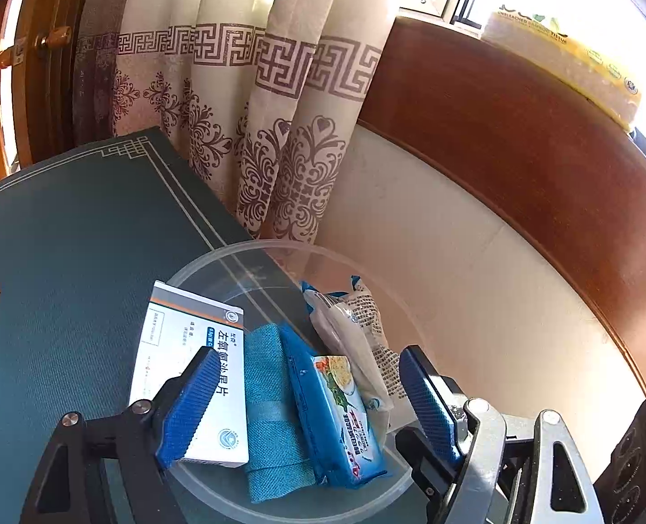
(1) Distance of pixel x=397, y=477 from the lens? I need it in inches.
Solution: 5.5 inches.
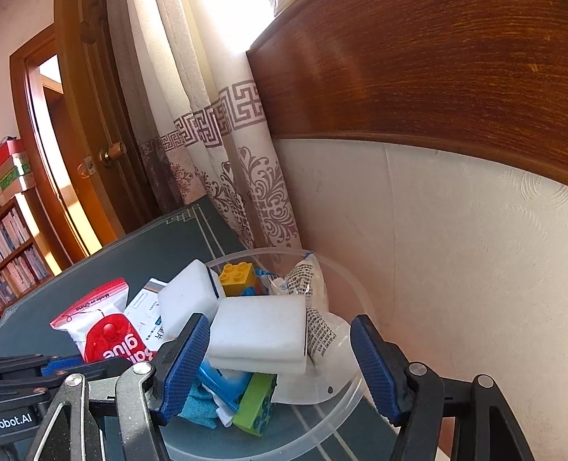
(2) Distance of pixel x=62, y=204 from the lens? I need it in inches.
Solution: 43.1 inches.
